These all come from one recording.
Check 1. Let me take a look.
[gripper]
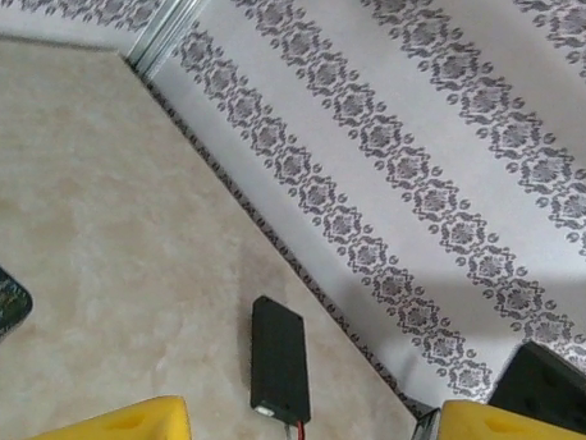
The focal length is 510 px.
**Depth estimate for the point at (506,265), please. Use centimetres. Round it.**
67 cm

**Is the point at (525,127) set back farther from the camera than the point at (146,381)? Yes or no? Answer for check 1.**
Yes

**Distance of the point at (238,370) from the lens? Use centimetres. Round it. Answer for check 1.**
53 cm

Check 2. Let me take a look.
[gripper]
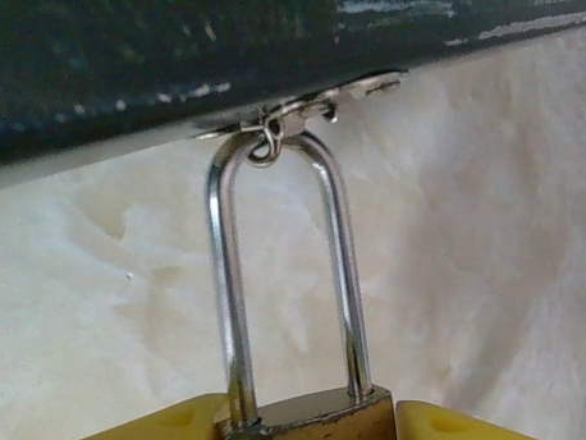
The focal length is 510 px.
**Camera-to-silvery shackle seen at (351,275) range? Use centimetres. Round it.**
9 cm

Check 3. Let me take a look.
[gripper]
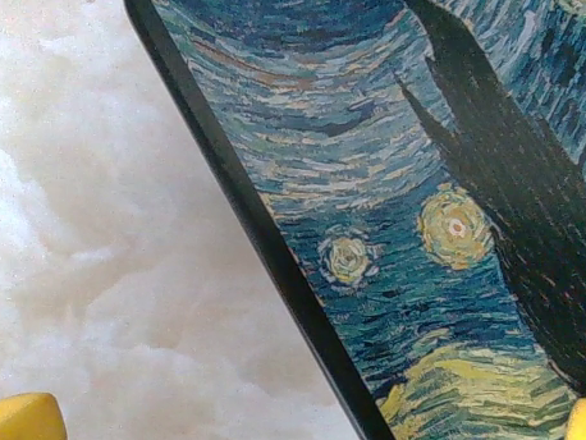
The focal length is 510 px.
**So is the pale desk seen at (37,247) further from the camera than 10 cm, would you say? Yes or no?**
Yes

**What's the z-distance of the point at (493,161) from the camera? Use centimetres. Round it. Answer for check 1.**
66 cm

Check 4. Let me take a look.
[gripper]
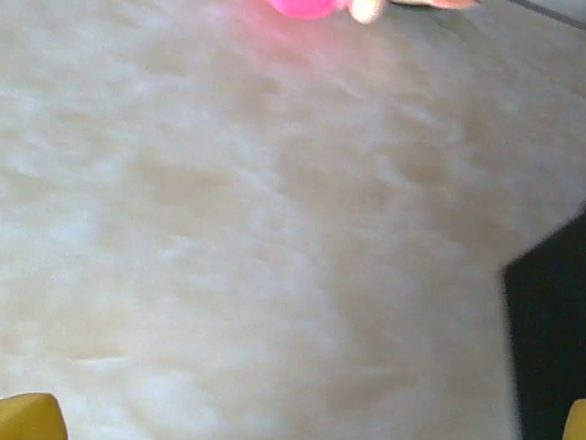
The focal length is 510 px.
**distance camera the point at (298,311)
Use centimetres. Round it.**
25 cm

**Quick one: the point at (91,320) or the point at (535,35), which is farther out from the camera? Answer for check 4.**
The point at (535,35)

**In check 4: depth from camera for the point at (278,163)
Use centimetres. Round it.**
30 cm

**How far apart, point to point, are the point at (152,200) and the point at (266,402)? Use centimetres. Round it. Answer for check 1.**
28 cm

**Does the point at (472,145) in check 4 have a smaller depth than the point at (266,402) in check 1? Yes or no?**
Yes

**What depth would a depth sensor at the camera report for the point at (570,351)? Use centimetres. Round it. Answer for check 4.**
22 cm

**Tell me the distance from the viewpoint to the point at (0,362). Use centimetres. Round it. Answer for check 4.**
22 cm

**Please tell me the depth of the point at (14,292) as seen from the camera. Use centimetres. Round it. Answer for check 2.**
11 cm

